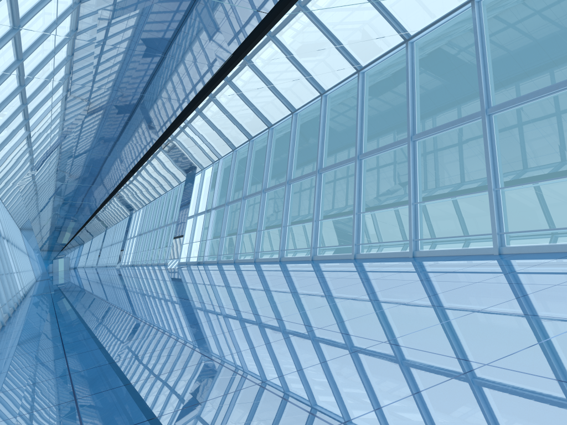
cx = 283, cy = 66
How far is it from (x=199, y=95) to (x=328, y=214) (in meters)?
30.4

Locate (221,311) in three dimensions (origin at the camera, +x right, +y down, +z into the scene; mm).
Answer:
(-826, 3248, 6216)

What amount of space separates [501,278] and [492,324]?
1.97 metres

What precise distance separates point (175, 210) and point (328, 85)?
19223 mm

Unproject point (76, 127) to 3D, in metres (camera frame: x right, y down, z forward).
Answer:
(-4.95, 1.44, 11.19)

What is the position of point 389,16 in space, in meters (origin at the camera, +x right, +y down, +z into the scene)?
(1.85, -0.88, 8.18)

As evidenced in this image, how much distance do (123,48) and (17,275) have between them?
49.4 feet

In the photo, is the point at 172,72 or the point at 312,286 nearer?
the point at 312,286

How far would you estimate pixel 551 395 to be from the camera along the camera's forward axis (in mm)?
2115

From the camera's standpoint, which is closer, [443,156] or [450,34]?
[443,156]

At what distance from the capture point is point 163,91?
887cm

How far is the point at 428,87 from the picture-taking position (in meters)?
51.0

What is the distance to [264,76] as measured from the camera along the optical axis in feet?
30.6

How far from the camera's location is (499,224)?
7357 mm

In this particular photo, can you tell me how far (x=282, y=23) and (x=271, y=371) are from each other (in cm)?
431

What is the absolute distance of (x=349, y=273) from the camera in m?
8.00

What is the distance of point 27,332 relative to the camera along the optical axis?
7.39m

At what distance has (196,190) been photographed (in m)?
22.0

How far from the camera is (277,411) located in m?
2.47

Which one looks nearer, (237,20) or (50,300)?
(237,20)

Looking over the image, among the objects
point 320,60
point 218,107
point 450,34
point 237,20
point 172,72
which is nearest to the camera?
point 237,20

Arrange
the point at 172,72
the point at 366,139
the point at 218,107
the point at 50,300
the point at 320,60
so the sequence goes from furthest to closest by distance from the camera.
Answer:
the point at 366,139
the point at 50,300
the point at 218,107
the point at 320,60
the point at 172,72

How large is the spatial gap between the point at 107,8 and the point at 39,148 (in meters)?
9.07
